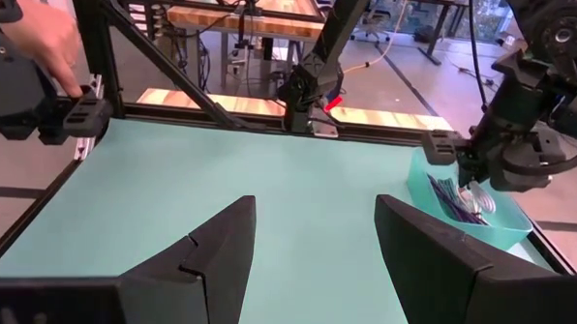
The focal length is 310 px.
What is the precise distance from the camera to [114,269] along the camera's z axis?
36.9 cm

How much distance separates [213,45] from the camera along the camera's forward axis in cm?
228.9

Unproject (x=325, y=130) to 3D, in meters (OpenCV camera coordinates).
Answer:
(0.078, -0.067, 0.655)

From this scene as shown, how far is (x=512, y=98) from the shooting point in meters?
0.35

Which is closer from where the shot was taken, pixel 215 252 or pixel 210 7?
pixel 215 252

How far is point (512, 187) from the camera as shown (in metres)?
0.38

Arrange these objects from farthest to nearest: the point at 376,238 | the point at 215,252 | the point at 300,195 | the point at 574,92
the point at 300,195, the point at 376,238, the point at 574,92, the point at 215,252

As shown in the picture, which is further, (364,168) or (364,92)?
(364,92)

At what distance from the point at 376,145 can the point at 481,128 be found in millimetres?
263

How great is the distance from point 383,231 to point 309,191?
1.390 feet

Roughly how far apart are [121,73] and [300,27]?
102.4 centimetres

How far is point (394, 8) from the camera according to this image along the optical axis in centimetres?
391.8

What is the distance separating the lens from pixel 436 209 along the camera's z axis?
0.46 m

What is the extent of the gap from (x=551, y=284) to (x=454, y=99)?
11.384ft

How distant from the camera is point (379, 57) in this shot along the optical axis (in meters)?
3.72

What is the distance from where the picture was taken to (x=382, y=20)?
402.3 cm

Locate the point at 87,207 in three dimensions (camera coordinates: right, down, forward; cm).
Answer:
(-27.8, 6.3, 43.8)

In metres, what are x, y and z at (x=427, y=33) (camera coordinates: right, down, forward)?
(1.884, -1.744, 4.170)

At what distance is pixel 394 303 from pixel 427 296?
0.35m

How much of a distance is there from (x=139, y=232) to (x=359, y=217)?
31.3 centimetres

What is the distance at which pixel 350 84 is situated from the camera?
3.02m

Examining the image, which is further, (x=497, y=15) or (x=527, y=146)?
(x=497, y=15)

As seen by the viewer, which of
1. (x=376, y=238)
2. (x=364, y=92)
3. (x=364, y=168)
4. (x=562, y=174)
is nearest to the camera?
(x=376, y=238)
